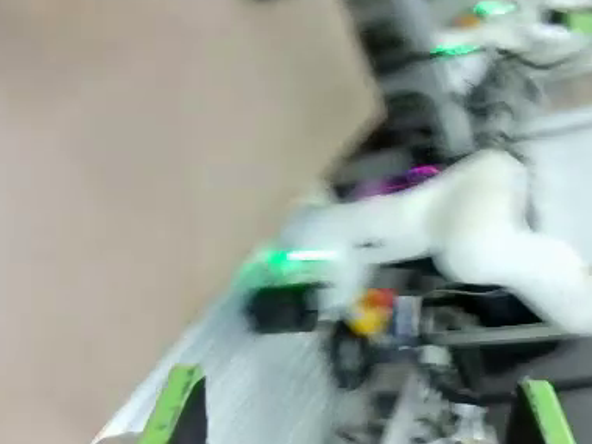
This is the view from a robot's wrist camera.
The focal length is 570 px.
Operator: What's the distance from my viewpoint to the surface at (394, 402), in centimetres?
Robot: Estimated at 111.0cm.
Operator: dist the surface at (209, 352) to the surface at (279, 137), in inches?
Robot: Roughly 12.9in in a straight line.
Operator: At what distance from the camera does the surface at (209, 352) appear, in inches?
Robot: Roughly 32.0in from the viewpoint.
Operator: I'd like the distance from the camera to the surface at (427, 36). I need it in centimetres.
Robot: Approximately 178.3cm.
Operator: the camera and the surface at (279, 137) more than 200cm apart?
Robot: No.
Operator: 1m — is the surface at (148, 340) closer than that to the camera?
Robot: Yes.
